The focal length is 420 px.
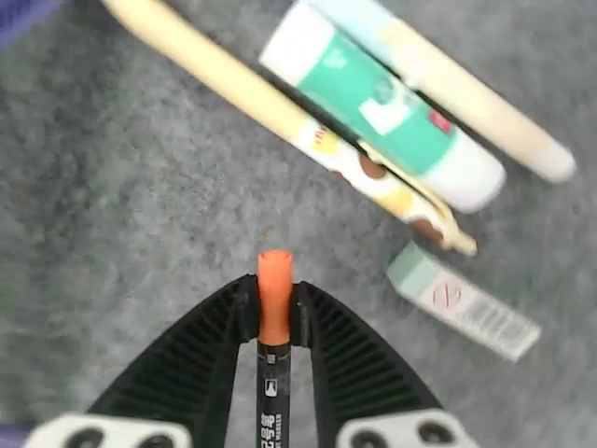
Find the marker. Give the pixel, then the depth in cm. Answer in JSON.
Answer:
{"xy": [274, 280], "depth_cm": 11.7}

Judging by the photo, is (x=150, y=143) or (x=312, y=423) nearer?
(x=150, y=143)

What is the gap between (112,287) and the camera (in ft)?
0.505

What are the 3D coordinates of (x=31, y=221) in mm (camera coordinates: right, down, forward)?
(-94, -1, 143)

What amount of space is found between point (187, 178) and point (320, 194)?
0.151 feet

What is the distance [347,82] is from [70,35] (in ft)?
0.273

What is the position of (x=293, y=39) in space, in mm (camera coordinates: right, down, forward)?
(-4, -50, 115)

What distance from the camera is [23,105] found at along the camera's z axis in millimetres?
130

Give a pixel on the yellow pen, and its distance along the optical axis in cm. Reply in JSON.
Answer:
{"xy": [233, 89], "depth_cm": 12.6}

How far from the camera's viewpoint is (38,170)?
137 mm

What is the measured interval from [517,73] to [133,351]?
171 mm

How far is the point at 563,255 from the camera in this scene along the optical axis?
16.7cm

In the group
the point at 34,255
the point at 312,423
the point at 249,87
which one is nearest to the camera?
the point at 249,87

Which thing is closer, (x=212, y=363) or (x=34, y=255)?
(x=212, y=363)

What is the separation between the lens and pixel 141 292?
15.6 cm

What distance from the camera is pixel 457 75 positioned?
0.440ft

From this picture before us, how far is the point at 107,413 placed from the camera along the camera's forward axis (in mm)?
77

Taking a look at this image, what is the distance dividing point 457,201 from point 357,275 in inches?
1.84

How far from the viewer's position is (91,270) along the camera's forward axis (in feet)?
0.495

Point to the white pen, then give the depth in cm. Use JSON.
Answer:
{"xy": [466, 98], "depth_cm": 13.6}

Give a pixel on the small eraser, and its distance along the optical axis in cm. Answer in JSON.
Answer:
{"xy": [462, 303], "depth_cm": 15.2}
